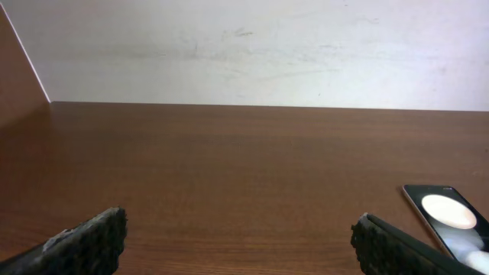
Operator: how much do i slide the jaws over and up or down so they're lined up on the phone
Answer in millimeters. Number only. Positive means right and down.
Robot: [+254, +150]
Operator: Does the TCP fall short of the phone after 65 millimetres along its heading? True or false?
Robot: true
